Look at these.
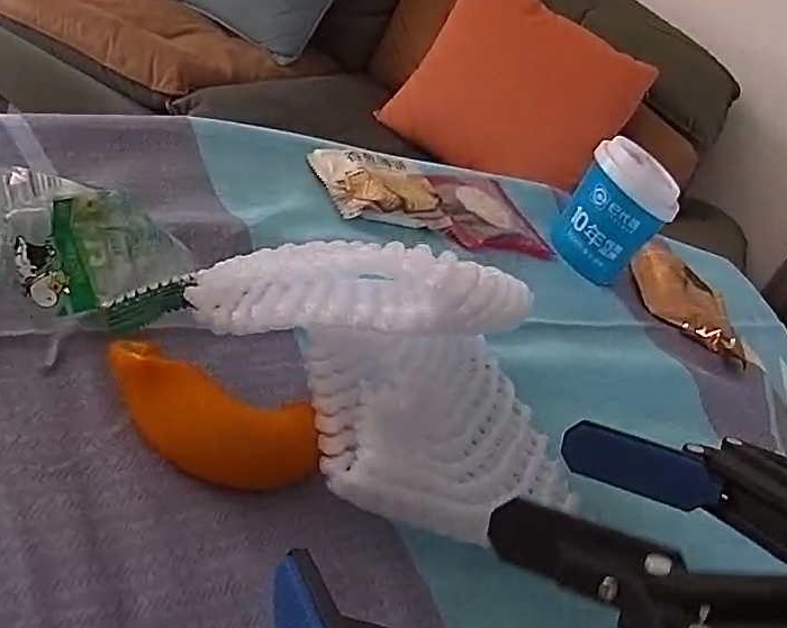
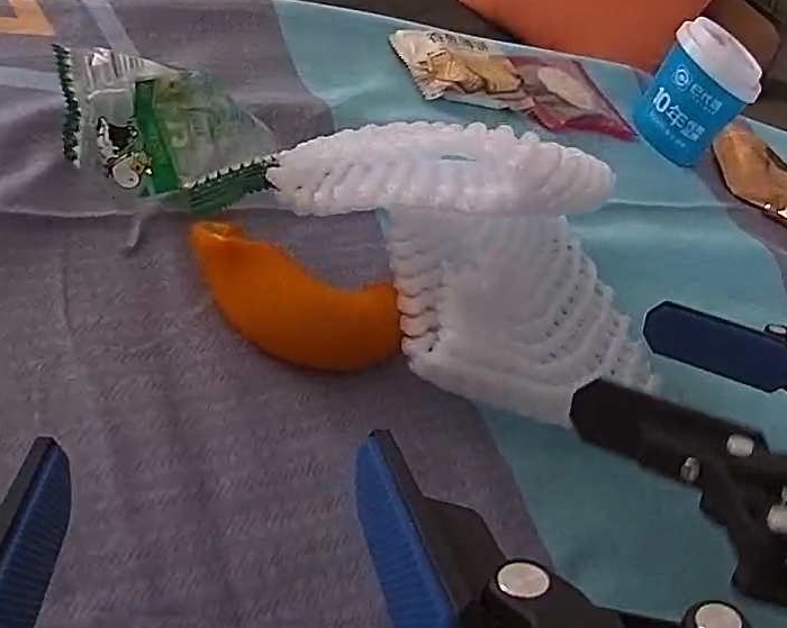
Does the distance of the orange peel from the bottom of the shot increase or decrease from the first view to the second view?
Increase.

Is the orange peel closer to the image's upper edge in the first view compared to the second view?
No.

